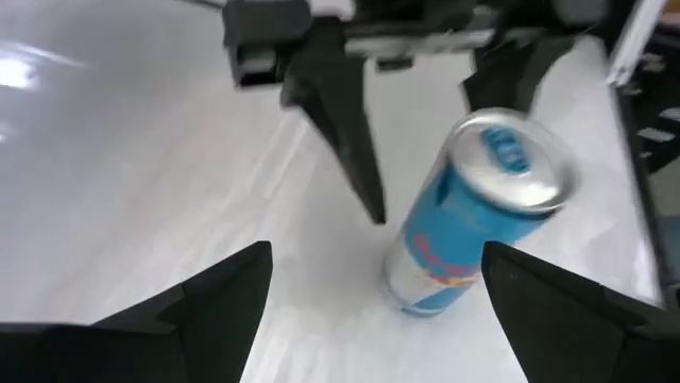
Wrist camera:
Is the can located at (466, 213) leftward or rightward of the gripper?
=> right
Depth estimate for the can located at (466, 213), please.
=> 0.139 m
